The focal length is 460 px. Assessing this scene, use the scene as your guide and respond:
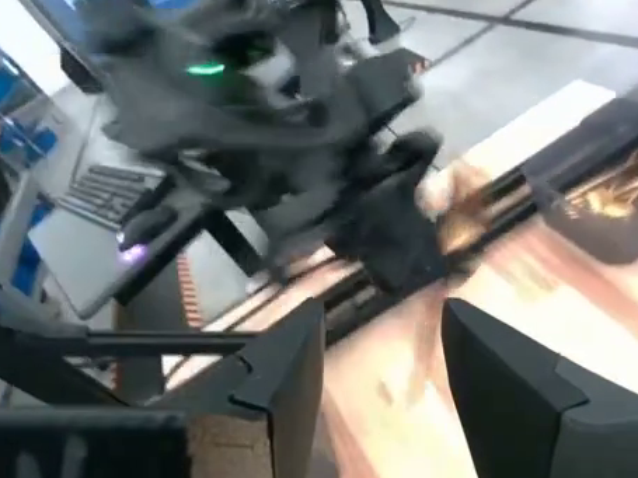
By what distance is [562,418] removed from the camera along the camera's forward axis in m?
0.055

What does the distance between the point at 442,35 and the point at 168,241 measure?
287.8 centimetres

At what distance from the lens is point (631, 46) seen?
2.052 metres

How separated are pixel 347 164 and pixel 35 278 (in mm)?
2336

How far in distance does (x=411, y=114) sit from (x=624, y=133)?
2.124 meters

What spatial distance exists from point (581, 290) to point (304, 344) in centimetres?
45.8

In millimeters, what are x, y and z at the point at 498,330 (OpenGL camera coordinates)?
(34, -17, -84)

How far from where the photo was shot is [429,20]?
3.379m

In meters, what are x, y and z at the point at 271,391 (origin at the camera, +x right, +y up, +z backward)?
(-0.007, -0.021, -0.064)

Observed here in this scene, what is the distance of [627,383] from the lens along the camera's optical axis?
1.217 feet

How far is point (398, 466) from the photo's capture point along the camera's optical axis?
0.418 meters

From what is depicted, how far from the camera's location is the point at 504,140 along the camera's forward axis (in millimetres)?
666

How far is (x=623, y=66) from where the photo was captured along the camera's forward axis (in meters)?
1.979

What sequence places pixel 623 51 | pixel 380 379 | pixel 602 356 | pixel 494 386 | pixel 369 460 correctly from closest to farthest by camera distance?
pixel 494 386
pixel 602 356
pixel 369 460
pixel 380 379
pixel 623 51

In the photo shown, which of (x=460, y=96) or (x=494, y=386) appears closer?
(x=494, y=386)

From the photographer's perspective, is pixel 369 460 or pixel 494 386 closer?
pixel 494 386

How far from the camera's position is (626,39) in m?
2.109

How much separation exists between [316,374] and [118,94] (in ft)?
0.687

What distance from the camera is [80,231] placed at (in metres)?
1.016

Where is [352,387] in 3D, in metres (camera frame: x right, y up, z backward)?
(0.038, -0.164, -0.503)

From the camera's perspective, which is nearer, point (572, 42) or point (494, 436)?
point (494, 436)

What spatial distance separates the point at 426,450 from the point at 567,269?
0.240 meters

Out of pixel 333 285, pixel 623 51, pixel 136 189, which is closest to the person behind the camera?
pixel 333 285
